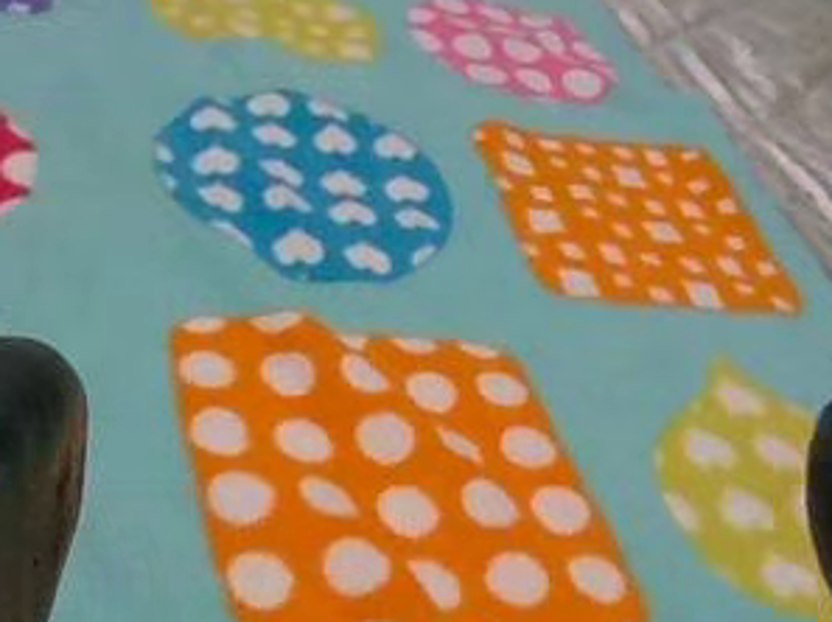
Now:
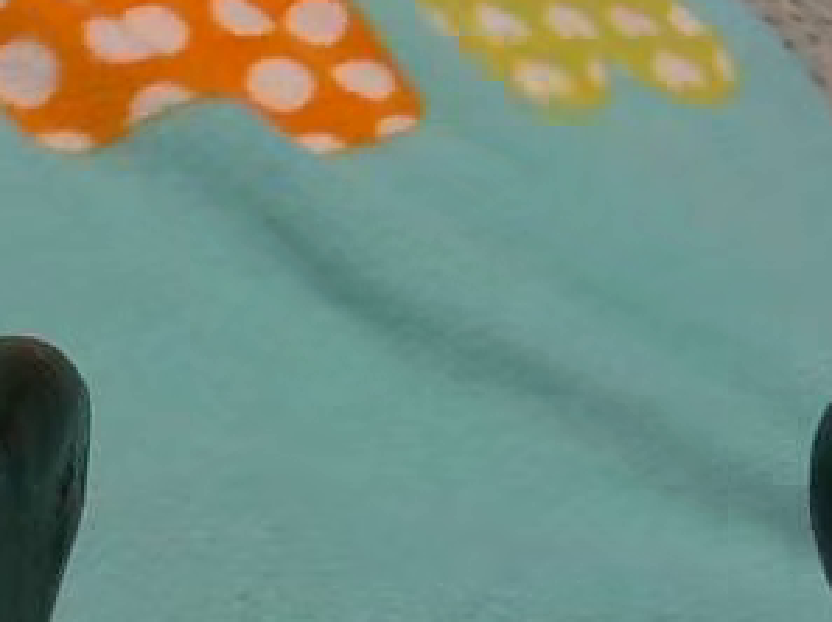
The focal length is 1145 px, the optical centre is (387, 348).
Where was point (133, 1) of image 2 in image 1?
[391, 482]
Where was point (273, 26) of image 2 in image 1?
[518, 515]
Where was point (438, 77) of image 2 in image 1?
[672, 578]
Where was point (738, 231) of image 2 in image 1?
out of view
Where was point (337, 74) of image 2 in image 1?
[572, 571]
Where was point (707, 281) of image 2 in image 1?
out of view
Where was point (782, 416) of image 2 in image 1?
out of view
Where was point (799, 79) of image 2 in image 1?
out of view
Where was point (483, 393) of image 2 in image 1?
out of view
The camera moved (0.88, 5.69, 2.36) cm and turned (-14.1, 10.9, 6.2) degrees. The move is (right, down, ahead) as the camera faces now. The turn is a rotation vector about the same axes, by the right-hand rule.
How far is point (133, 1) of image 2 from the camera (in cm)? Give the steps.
In image 1: (391, 482)
Lens distortion: small
Without the rotation = (391, 482) rotated by (14.1, -10.9, -6.2) degrees = (169, 209)
Shift in y = 209 - 1 = 208 px
Pixels from centre = 209 - 348 = -139 px
Depth = (focal length * move down - pixels from centre * move ahead) / shift = (1145 * 5.69 - (-139) * 2.36) / 208 = (6515.05 - (-328.04)) / 208 = 6843.09 / 208 = 32.9 cm
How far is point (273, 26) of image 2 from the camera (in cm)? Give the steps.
In image 1: (518, 515)
Lens distortion: small
Without the rotation = (518, 515) rotated by (14.1, -10.9, -6.2) degrees = (300, 228)
Shift in y = 228 - 26 = 202 px
Pixels from centre = 228 - 348 = -120 px
Depth = (focal length * move down - pixels from centre * move ahead) / shift = (1145 * 5.69 - (-120) * 2.36) / 202 = (6515.05 - (-283.2)) / 202 = 6798.25 / 202 = 33.7 cm
